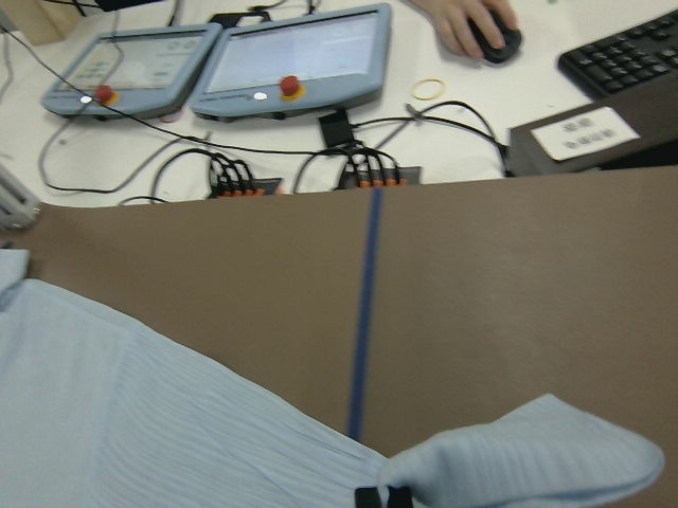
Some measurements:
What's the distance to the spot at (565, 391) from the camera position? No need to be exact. roughly 0.31 metres
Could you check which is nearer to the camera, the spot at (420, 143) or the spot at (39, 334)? the spot at (39, 334)
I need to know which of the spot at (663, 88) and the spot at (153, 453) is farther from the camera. the spot at (663, 88)
